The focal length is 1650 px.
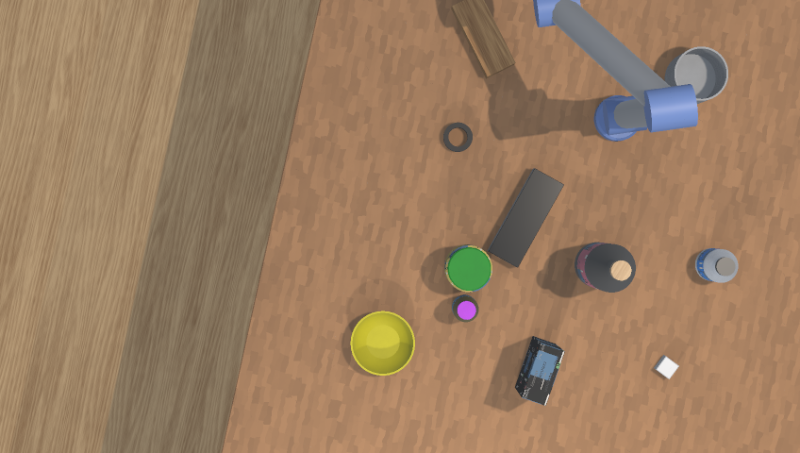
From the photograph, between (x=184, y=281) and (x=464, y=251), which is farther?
(x=184, y=281)

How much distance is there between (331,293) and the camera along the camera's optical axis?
2762mm

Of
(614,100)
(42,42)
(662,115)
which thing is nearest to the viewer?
(662,115)

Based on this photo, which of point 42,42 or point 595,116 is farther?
point 42,42

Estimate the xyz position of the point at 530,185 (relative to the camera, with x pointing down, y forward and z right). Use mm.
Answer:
(-68, 2721, 215)

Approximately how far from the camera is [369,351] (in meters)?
2.758

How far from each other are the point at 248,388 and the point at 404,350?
268 millimetres

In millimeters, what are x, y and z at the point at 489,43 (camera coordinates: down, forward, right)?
(-300, 2720, 147)

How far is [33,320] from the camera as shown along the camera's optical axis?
3368mm

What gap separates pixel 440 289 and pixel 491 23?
44.9cm

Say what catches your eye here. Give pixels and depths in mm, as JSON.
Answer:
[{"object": "jar", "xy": [468, 268], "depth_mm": 2648}, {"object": "block", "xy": [483, 36], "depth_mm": 2720}]

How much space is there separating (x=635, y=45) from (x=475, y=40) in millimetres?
271

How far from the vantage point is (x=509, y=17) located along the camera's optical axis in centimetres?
276.0

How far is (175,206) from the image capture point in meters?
3.367

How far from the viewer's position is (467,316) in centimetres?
266.4

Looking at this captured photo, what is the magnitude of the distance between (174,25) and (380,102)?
2.517 feet

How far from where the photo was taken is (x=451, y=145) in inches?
107.94

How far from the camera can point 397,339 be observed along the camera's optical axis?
275.8 centimetres
